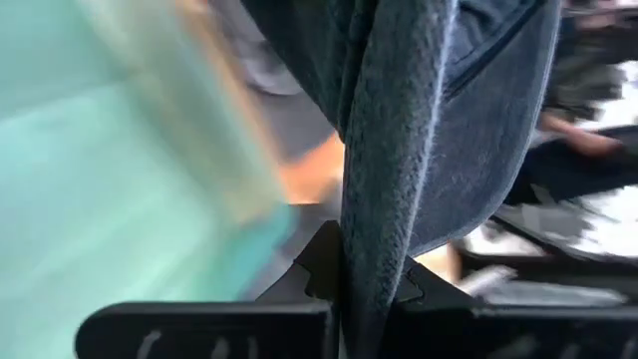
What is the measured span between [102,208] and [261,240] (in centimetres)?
11.6

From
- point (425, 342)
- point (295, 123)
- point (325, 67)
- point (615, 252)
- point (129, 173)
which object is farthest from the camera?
point (615, 252)

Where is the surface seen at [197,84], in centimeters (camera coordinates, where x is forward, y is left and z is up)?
(25.5, 9.8, 7.8)

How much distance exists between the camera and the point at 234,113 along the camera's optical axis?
25.9cm

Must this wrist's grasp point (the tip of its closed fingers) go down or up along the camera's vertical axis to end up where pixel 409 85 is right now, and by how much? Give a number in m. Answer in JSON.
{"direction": "up", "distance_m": 0.036}

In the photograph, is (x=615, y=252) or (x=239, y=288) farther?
(x=615, y=252)

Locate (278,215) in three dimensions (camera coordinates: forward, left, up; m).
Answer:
(0.274, 0.036, -0.028)

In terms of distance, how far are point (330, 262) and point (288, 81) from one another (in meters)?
0.308

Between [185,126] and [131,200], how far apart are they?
0.077 metres

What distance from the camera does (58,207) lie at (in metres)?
0.199

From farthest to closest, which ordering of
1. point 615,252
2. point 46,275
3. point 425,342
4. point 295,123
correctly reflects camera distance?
point 615,252, point 295,123, point 46,275, point 425,342

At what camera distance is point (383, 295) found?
0.064 meters

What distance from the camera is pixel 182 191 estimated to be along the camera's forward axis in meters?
0.266

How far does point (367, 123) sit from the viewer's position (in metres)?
0.066

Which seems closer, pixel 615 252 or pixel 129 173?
pixel 129 173

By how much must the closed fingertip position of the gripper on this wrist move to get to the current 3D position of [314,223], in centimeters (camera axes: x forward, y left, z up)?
(22.8, 1.7, -2.4)

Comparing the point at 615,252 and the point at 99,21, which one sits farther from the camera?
the point at 615,252

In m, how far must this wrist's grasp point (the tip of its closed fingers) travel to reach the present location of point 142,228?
0.191

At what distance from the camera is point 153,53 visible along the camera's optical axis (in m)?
0.248

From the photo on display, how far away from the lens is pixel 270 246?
0.267m

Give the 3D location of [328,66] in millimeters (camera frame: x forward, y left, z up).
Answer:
(80, -2, 29)

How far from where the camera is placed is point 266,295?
0.198ft

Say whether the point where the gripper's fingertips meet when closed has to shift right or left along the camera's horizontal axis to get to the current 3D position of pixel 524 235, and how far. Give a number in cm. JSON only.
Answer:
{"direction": "right", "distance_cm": 43.8}

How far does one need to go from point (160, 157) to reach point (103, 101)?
0.179 ft

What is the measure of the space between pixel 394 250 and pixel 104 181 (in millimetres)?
227

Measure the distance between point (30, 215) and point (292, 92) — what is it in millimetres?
245

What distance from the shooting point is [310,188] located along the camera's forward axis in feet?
1.092
